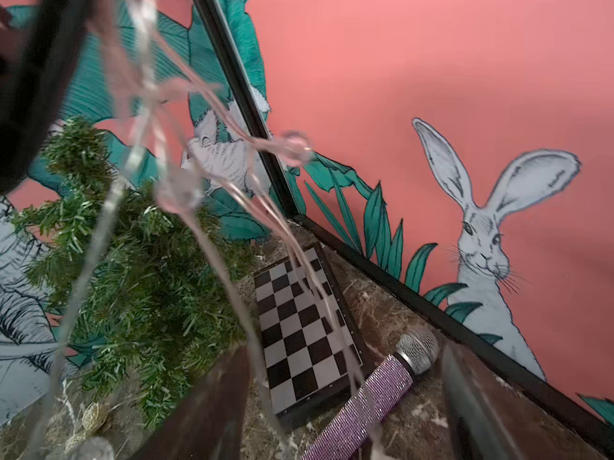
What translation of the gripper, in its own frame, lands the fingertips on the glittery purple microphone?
Right by 5.9 centimetres, then down by 28.6 centimetres, then forward by 18.6 centimetres

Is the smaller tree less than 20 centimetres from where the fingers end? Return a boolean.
False

